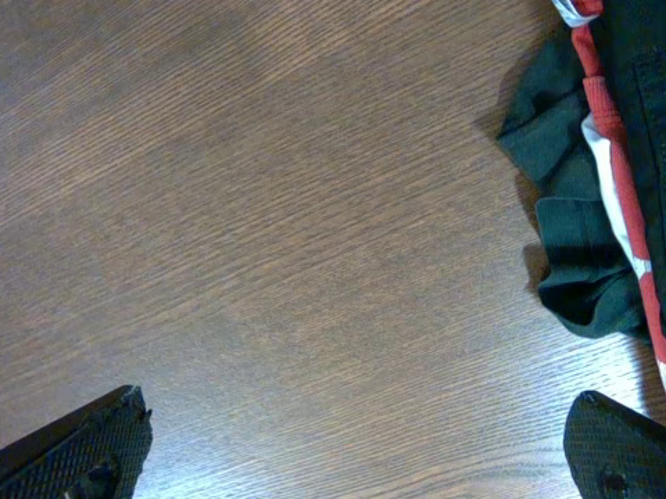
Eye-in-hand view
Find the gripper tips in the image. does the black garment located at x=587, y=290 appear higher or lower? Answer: higher
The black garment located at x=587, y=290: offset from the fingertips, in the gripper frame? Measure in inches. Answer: right by 4.8, down by 1.9, forward by 5.4
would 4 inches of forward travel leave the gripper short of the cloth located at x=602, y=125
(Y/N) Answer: Y
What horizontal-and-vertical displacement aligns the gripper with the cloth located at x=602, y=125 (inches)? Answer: right by 4.7, up by 1.4
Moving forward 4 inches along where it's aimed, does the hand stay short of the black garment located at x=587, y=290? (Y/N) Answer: Y
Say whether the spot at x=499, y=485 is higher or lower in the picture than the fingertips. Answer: lower
